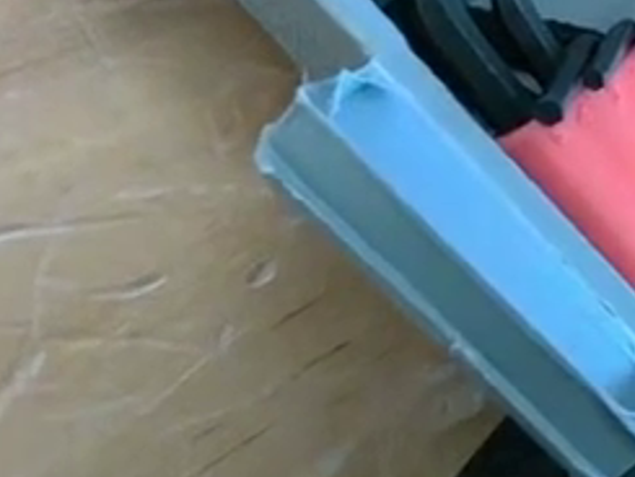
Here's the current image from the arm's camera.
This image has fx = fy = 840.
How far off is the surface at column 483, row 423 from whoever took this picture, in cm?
About 10.2cm
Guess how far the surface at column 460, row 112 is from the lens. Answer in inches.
About 3.3in
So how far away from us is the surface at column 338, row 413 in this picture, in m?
About 0.098m
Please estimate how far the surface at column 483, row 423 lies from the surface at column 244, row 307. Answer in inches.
About 1.3in
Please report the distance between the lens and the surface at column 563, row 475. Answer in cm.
About 7.6cm
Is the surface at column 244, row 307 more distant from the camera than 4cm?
Yes
